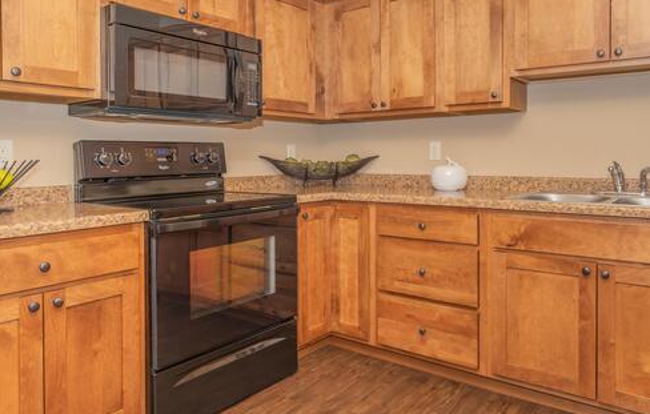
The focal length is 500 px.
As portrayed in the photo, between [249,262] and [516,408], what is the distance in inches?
52.6

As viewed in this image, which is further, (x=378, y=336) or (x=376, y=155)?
(x=376, y=155)

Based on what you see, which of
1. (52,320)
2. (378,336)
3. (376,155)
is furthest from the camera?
(376,155)

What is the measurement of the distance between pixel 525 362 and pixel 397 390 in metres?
0.60

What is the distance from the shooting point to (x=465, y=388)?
2.39 metres

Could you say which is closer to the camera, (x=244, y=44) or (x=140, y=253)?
(x=140, y=253)

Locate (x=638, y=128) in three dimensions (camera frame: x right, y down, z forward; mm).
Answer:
(1529, -382, 2328)

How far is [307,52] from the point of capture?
3.05 metres

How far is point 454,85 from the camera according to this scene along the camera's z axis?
8.61 feet

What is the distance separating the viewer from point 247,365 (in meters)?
2.33

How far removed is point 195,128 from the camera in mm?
2875

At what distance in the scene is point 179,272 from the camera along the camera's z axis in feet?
6.69

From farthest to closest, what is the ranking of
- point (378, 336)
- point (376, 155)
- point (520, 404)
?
point (376, 155) → point (378, 336) → point (520, 404)

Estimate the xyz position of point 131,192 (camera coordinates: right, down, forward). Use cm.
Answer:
(-89, -7, 243)

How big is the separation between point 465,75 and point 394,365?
1.57 metres

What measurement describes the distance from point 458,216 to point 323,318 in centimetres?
98

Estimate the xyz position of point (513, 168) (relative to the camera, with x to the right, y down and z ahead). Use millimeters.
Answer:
(1064, -218, 2763)

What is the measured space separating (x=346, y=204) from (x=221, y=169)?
2.37 ft

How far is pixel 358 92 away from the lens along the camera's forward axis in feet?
9.97

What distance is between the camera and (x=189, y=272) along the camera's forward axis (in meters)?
2.07

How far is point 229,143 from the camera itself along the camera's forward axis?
3.02 metres

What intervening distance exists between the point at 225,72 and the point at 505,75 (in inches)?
55.0
